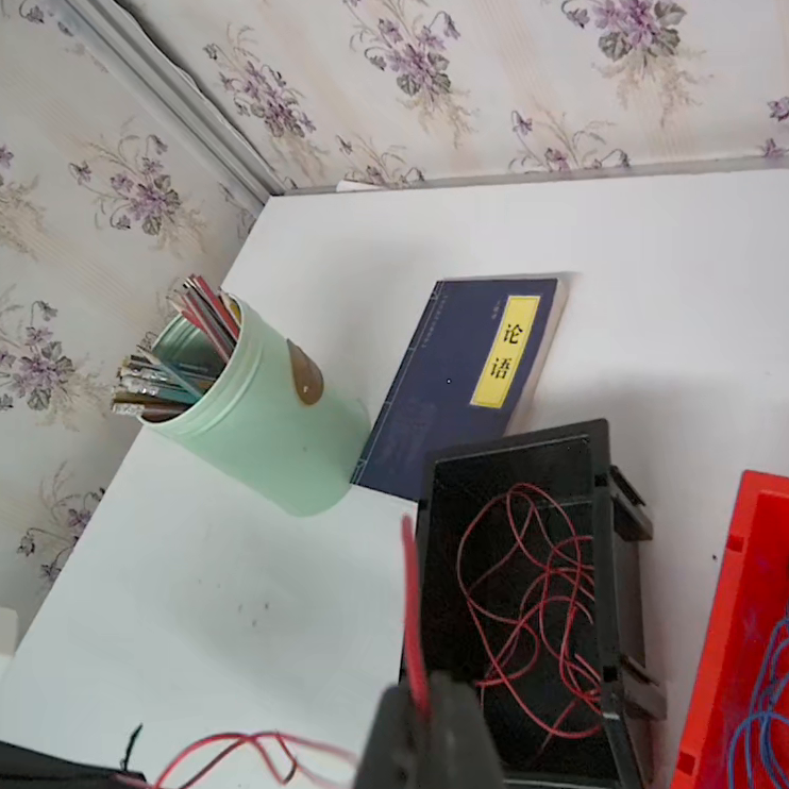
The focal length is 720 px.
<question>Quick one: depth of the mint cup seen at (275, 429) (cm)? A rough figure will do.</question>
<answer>~52 centimeters.</answer>
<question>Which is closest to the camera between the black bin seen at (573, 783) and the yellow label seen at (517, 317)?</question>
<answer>The black bin.</answer>
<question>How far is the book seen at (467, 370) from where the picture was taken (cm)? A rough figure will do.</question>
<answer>~56 centimeters.</answer>
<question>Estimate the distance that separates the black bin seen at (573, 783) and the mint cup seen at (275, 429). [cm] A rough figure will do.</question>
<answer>~28 centimeters.</answer>
